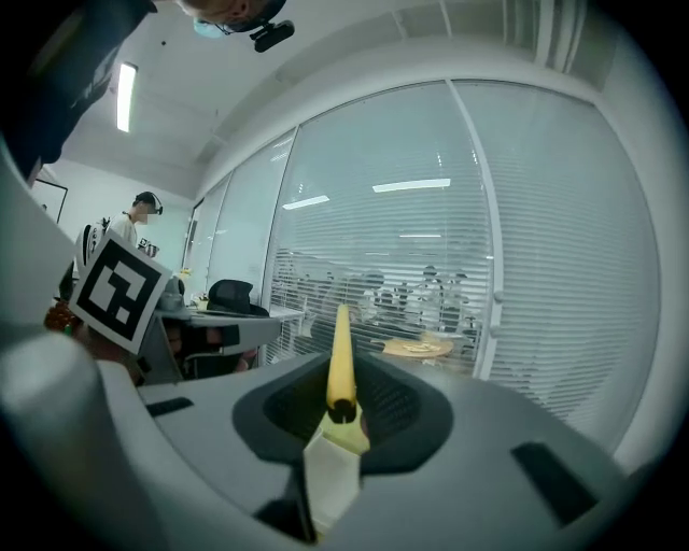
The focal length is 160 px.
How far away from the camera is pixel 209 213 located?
1653mm

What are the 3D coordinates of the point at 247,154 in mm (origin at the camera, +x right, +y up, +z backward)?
(-1028, 1265, -1325)

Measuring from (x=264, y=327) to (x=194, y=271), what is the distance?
2.441 metres

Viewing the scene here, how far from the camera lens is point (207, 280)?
137.6cm

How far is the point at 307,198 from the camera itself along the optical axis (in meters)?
0.802

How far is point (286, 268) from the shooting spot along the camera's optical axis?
0.818 metres

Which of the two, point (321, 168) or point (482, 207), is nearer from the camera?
point (482, 207)

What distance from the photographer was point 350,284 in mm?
641

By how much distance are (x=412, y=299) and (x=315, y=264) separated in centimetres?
43.8

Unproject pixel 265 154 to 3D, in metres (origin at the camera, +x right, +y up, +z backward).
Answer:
(-0.683, 1.035, -1.128)

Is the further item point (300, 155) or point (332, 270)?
point (300, 155)

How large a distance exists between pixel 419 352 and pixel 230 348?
0.553 m

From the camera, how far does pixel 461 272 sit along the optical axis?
45.2 centimetres

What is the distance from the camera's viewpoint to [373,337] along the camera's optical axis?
1.899ft

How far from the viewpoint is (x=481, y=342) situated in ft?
1.292

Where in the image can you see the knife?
(339, 355)

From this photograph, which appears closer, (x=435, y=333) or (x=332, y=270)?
(x=435, y=333)

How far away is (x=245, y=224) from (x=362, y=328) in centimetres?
109.5
